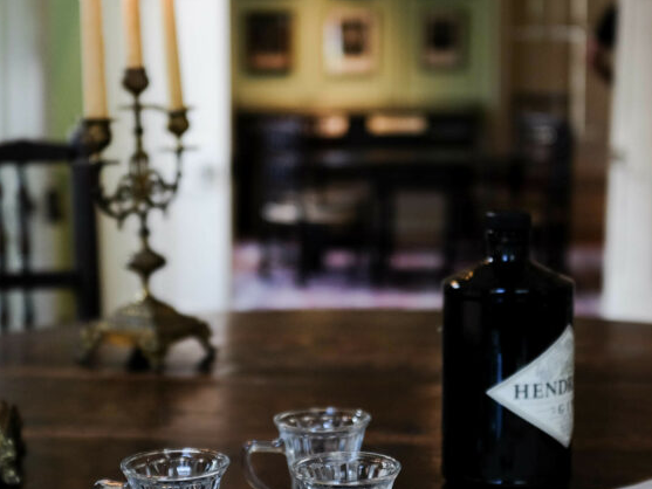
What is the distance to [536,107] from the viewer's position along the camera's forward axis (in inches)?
357

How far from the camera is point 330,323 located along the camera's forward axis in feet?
6.35

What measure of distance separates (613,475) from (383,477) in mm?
406

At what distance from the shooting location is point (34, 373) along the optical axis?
1.53 metres

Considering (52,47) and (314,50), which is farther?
(314,50)

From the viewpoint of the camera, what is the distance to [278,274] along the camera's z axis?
7499 mm

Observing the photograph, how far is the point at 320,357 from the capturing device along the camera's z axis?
5.41ft

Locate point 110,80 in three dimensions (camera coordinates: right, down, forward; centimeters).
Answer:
(-96, -73, 515)

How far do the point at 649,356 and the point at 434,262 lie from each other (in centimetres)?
614

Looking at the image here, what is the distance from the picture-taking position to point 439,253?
8236 millimetres

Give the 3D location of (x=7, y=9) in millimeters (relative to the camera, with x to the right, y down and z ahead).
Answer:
(-1214, -895, 4394)

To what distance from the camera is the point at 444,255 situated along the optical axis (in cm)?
725

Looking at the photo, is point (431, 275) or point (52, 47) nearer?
point (52, 47)

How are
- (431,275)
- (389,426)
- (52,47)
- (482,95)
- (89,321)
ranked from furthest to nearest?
1. (482,95)
2. (431,275)
3. (52,47)
4. (89,321)
5. (389,426)

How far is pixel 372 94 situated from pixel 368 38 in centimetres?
43

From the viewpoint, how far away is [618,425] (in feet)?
4.17

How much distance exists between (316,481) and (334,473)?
1.8 inches

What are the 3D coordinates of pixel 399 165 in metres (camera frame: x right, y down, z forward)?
(0.43, -0.46, 6.68)

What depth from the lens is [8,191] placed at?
4486 millimetres

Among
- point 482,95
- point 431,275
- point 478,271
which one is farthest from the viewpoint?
point 482,95

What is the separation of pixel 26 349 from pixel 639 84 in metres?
3.90

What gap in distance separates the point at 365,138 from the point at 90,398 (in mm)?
7287
